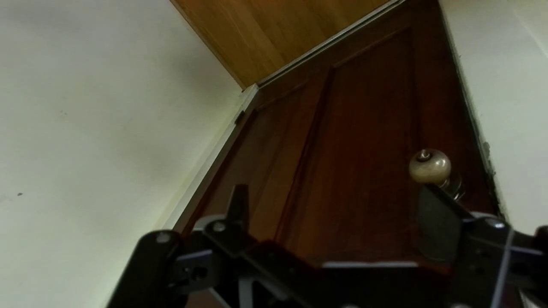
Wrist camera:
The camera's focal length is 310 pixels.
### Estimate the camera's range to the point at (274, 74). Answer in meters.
1.571

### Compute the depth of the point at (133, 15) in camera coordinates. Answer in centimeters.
122.1

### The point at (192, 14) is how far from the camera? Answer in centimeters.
149.4

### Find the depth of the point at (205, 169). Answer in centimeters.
122.5

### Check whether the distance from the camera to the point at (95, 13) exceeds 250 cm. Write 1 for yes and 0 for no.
0

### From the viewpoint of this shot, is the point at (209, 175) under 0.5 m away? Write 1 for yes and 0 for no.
0

